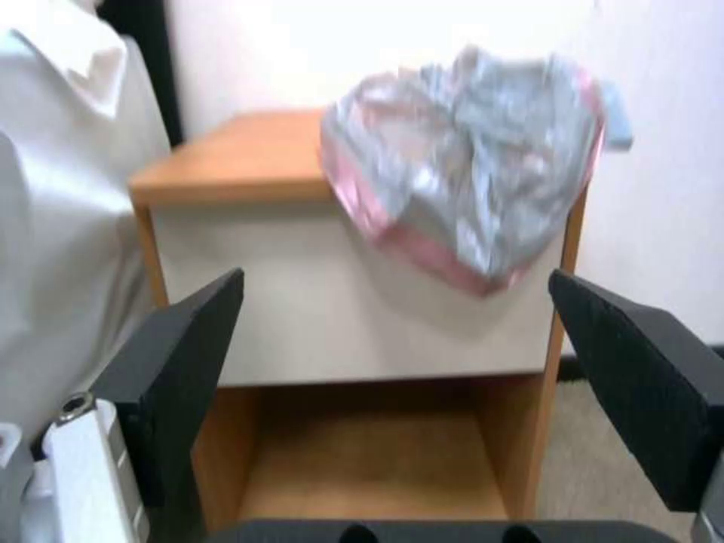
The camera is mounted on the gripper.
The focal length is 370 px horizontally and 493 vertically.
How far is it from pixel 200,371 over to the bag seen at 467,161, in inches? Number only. 8.5
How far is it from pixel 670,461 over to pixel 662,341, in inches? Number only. 0.7
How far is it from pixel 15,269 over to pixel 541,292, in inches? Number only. 16.6
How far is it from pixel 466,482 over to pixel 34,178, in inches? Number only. 22.0
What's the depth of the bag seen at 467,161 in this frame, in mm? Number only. 261
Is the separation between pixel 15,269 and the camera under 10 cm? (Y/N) N
